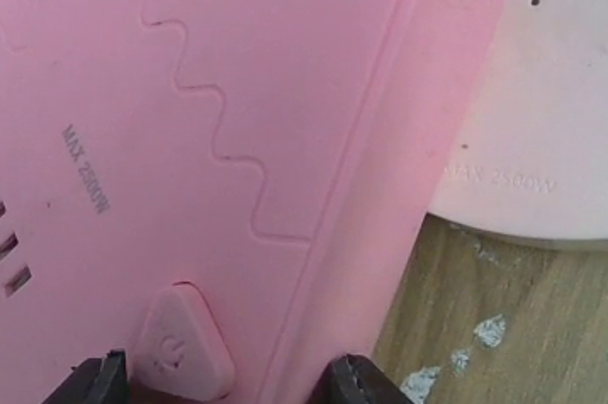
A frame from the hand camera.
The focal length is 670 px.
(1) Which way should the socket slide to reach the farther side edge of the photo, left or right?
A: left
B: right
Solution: B: right
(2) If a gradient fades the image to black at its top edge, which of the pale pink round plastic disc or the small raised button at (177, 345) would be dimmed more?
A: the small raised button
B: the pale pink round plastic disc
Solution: B: the pale pink round plastic disc
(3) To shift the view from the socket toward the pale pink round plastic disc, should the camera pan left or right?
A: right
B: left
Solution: A: right
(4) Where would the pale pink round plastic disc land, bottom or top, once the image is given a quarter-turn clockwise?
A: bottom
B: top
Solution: A: bottom
